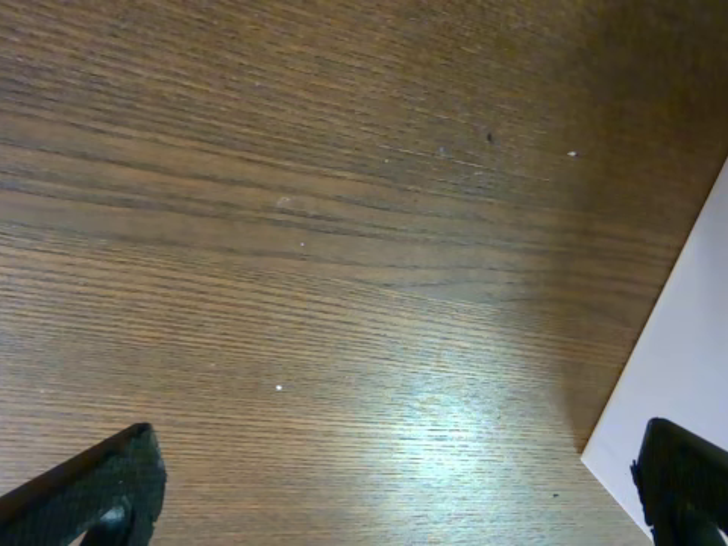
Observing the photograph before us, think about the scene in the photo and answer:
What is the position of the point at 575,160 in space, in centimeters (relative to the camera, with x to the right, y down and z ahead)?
(7.6, -4.0, 17.0)

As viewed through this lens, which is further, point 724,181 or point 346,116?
point 724,181

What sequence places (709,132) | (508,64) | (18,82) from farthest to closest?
(709,132) > (508,64) > (18,82)

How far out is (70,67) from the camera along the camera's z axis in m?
0.13

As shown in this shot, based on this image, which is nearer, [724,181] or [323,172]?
[323,172]

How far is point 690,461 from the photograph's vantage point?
7.4cm

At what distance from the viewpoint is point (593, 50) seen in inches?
6.19

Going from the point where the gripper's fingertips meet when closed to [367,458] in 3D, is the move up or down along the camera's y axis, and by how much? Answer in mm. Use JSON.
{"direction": "down", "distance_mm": 40}

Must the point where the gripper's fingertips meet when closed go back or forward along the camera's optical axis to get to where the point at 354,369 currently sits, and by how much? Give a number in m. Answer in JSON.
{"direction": "forward", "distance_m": 0.086}

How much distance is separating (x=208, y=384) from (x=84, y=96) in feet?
0.31

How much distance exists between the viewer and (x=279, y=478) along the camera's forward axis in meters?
0.19

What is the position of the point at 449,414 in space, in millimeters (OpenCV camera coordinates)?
(35, 58, 198)

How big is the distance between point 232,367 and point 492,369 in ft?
0.32

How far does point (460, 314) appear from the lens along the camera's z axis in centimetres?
18.2

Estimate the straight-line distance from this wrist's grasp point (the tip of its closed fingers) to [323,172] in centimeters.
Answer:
9.0

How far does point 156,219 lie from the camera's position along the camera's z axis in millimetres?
149

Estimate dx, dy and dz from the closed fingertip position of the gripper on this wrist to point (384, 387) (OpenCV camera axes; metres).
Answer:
(0.001, 0.009, 0.092)

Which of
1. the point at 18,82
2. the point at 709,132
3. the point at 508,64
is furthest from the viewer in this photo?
the point at 709,132

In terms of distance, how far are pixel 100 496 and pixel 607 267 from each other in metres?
0.18

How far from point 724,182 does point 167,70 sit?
199mm

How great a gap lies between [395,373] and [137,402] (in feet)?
0.29

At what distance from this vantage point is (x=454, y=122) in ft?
0.51

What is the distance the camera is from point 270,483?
191mm

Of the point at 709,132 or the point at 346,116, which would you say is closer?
the point at 346,116

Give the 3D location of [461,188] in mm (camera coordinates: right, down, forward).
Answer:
(33, -28, 165)

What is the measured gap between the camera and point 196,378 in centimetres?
16.9

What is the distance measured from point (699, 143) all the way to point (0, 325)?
0.803 ft
